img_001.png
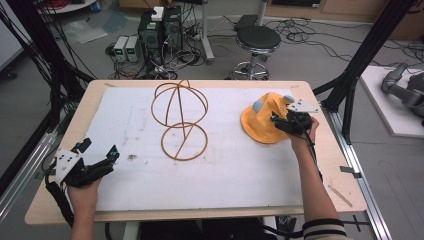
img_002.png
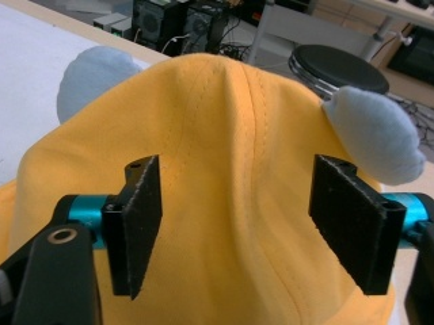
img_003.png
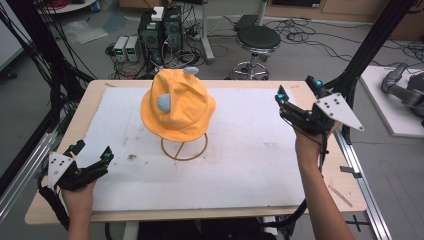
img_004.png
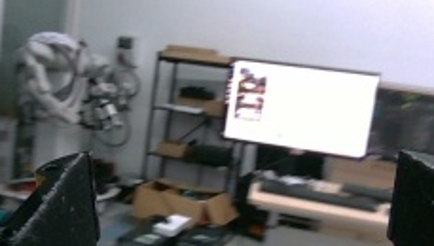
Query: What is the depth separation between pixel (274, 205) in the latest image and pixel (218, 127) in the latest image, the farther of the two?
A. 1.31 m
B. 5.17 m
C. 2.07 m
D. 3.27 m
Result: C.
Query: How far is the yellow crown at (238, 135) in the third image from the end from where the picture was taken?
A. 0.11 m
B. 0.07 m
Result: A.
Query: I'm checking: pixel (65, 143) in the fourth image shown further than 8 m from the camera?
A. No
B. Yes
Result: A.
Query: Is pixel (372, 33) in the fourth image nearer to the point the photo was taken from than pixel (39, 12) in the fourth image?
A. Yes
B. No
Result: A.
